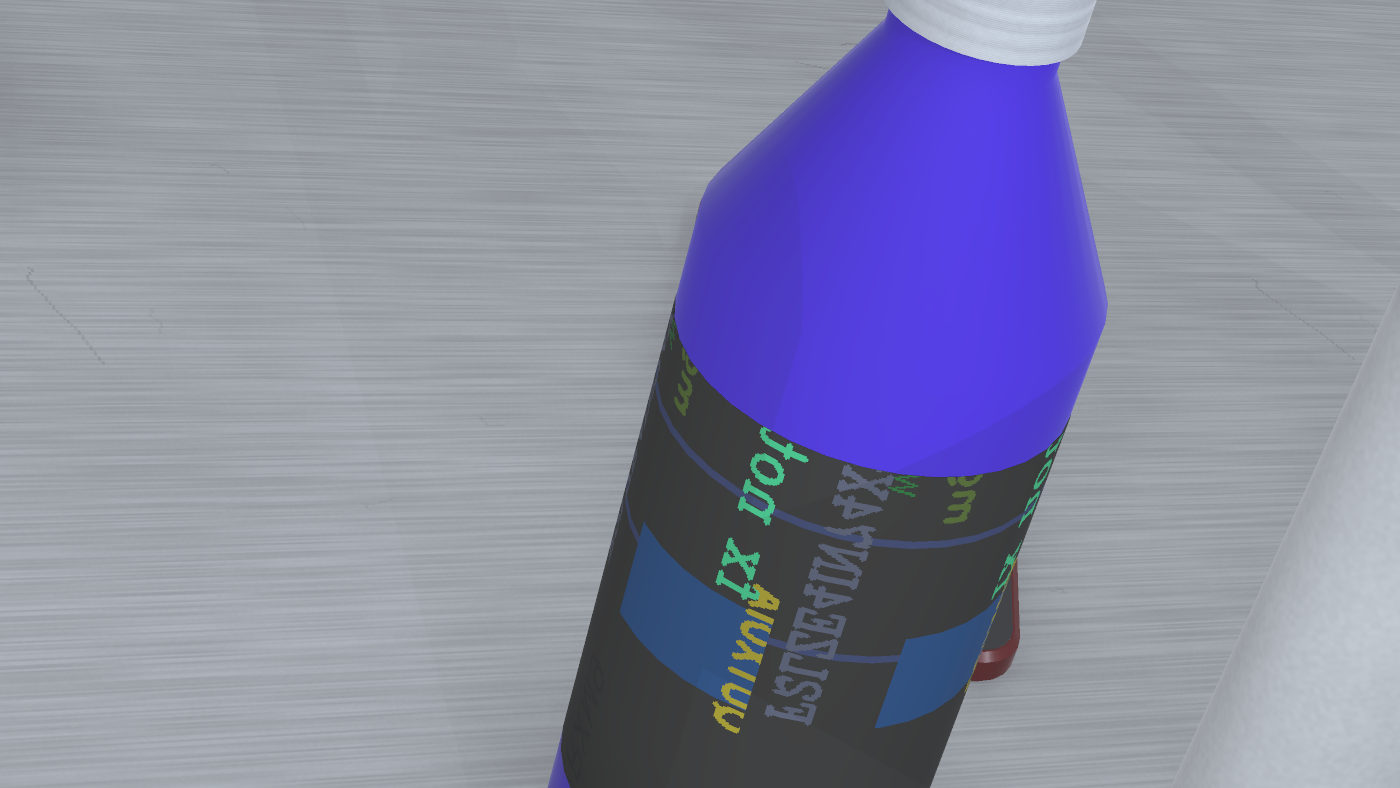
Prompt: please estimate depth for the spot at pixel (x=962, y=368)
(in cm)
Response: 37.6

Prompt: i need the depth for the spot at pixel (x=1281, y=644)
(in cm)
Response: 22.1

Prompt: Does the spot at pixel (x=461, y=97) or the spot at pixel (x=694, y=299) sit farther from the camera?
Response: spot at pixel (x=461, y=97)

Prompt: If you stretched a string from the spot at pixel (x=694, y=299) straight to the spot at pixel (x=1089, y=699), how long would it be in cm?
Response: 17.0

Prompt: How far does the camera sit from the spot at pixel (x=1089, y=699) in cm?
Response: 52.5

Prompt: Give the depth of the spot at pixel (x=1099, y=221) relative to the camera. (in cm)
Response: 68.3

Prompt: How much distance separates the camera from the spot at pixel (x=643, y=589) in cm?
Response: 41.9

